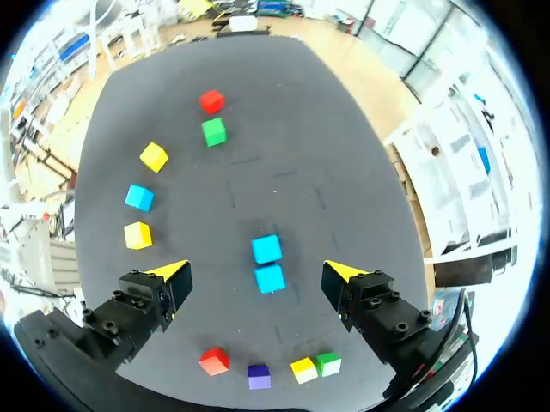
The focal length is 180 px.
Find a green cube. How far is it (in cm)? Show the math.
Pixel: (212, 128)
Edge pixels: (204, 135), (225, 128)
Span in the image = √((225 - 204)² + (135 - 128)²) = 22 px
Real span ≈ 3.3 cm
Depth = focal length · real span / span in the image = 180 · 3.3 / 22 = 27.0 cm
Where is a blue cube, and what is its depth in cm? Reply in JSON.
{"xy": [140, 196], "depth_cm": 21.5}
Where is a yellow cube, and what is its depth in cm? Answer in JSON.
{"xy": [153, 156], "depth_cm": 23.5}
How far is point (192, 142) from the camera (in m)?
0.280
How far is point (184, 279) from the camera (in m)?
0.096
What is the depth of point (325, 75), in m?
0.380
